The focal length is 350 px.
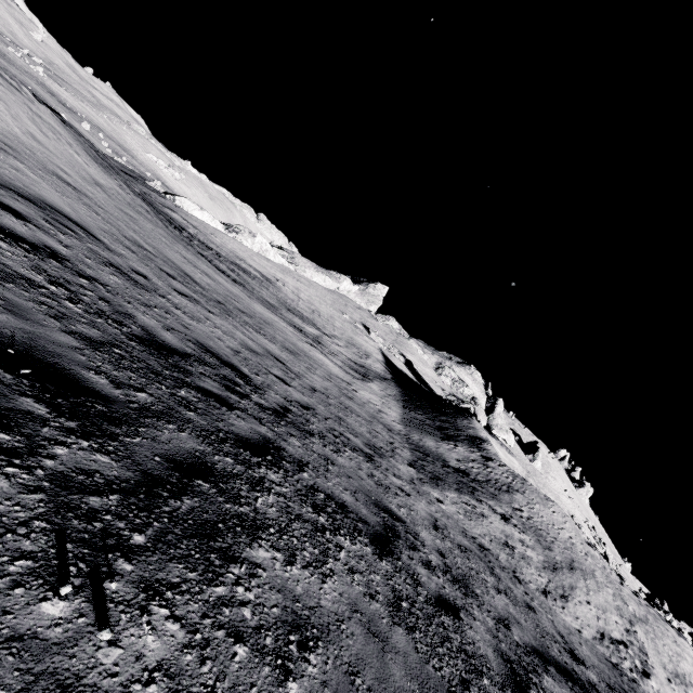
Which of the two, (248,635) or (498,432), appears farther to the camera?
(498,432)

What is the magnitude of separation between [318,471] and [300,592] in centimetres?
274

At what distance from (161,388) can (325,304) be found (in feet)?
107

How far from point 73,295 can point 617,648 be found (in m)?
17.4

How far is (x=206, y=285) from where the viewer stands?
466 inches

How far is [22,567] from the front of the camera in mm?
1376

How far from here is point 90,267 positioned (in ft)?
17.9

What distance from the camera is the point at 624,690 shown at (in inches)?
333

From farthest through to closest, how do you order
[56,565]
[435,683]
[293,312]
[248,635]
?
[293,312], [435,683], [248,635], [56,565]

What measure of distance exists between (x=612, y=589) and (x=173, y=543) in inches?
805

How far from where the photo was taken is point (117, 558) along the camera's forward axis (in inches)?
66.7

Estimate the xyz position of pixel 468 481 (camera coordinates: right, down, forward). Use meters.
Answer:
(5.42, 6.00, 15.41)

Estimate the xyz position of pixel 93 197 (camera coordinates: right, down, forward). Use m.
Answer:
(-6.99, -4.12, 9.58)

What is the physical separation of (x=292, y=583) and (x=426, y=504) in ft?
25.3

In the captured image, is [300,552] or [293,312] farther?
[293,312]

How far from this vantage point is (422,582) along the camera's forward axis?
4648 millimetres

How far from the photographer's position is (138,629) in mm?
1478

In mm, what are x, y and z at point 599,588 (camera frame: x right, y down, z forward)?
(10324, 9882, 14148)

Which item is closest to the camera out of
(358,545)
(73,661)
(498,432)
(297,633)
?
(73,661)

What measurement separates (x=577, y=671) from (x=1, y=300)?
10908 millimetres

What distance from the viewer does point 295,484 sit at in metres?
4.11

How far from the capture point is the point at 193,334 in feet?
21.5

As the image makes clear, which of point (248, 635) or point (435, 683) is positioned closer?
point (248, 635)
